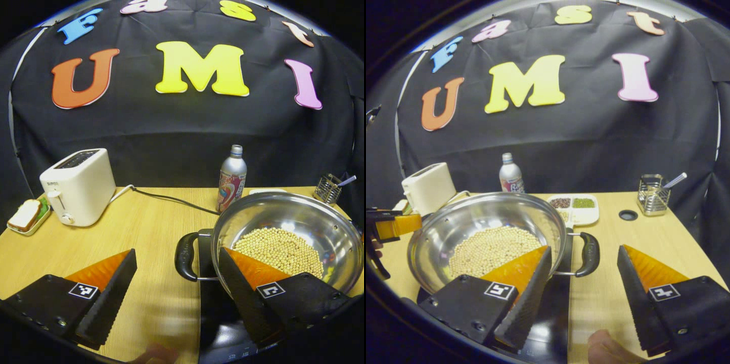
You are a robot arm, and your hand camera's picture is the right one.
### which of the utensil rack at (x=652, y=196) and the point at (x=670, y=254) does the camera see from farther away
The farther one is the utensil rack at (x=652, y=196).

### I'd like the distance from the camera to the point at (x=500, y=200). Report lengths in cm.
33.7 cm.

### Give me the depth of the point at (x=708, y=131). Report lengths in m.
Its depth is about 0.417 m.

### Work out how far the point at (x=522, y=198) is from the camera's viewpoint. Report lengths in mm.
The camera is 318 mm from the point at (x=522, y=198).

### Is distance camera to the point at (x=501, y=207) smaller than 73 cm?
Yes

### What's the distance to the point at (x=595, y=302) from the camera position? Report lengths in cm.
The depth is 17.5 cm.

